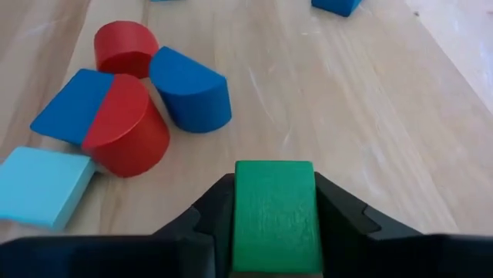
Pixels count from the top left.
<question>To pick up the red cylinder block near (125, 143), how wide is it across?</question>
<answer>3.1 cm.</answer>
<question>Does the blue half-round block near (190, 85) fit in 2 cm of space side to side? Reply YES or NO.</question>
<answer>NO.</answer>
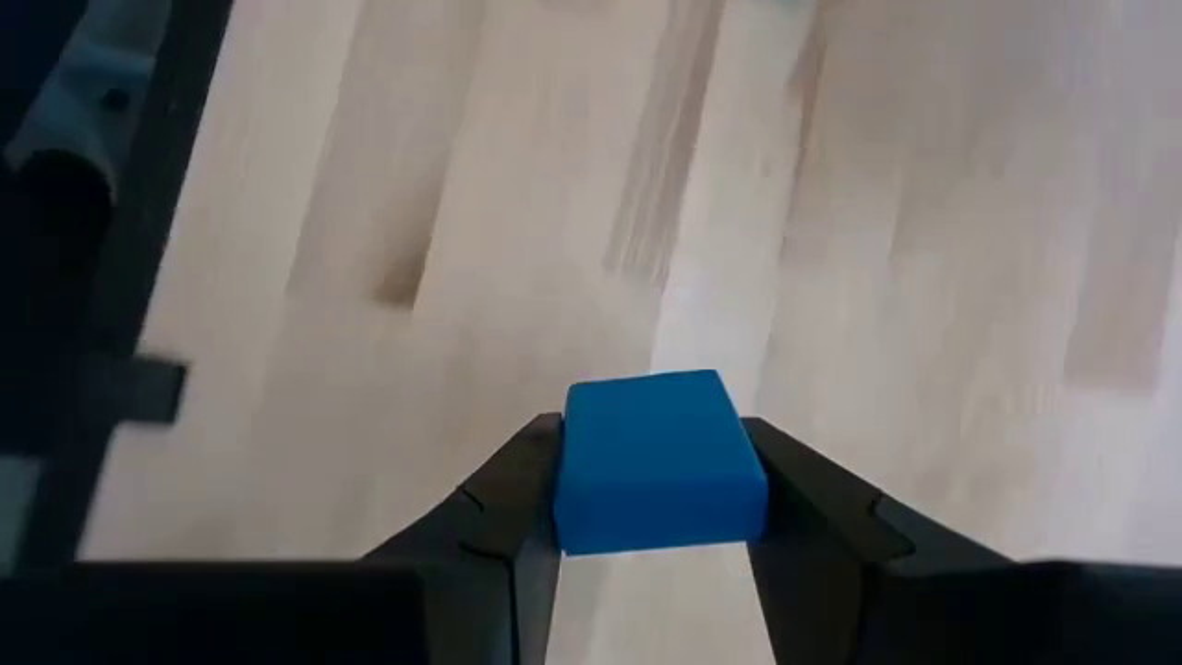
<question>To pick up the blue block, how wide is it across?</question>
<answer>2.8 cm.</answer>
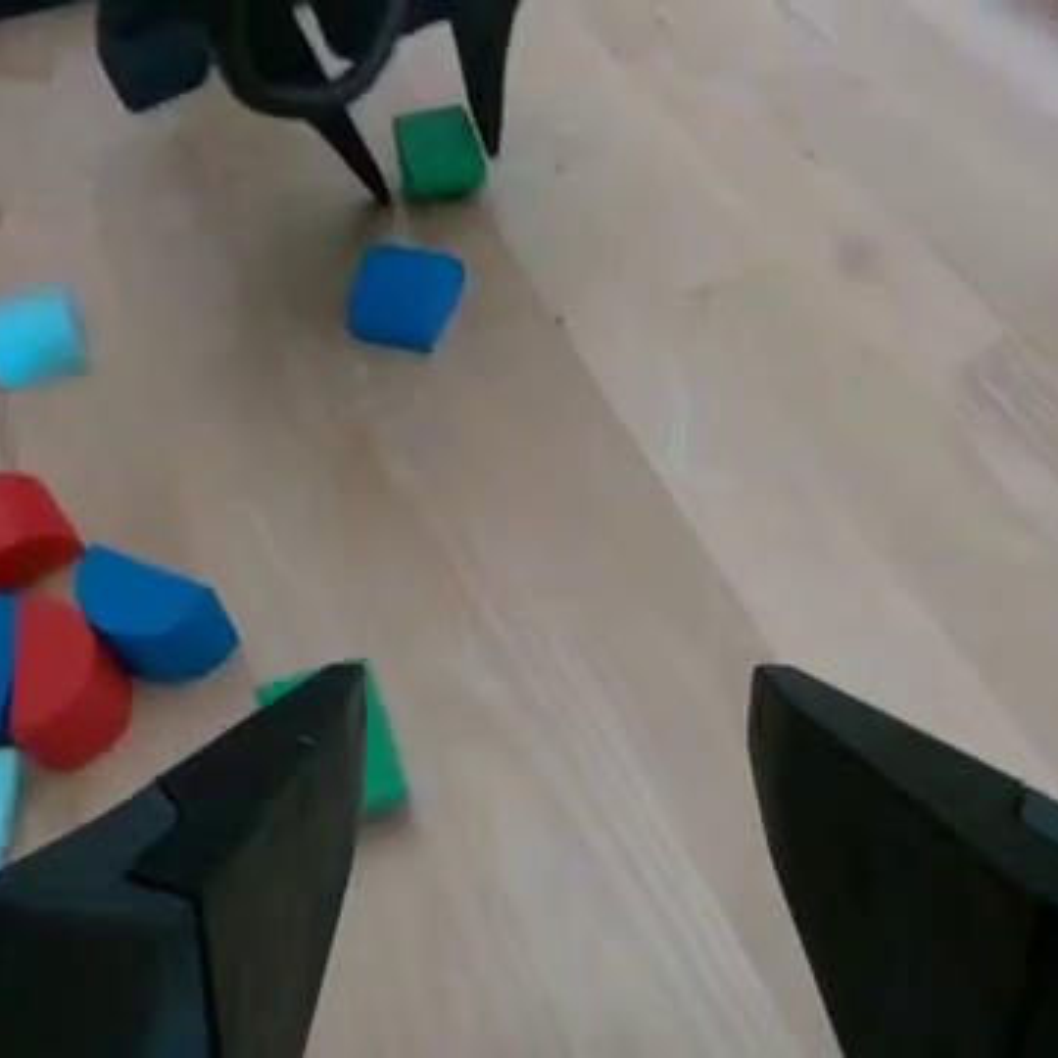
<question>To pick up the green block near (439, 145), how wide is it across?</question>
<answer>3.0 cm.</answer>
